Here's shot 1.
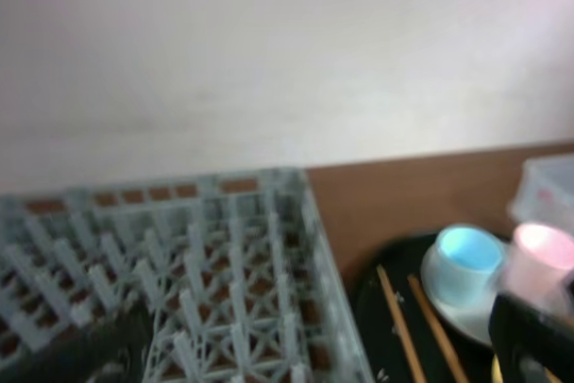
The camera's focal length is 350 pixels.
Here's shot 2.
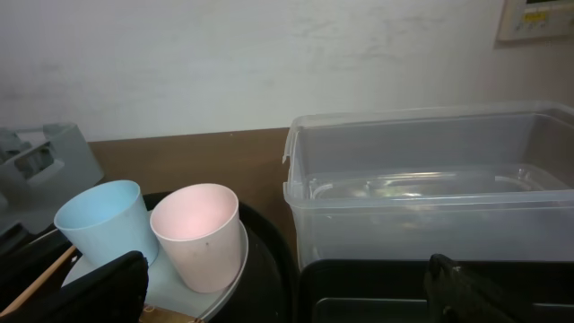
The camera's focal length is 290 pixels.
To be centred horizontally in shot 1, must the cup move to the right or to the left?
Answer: Left
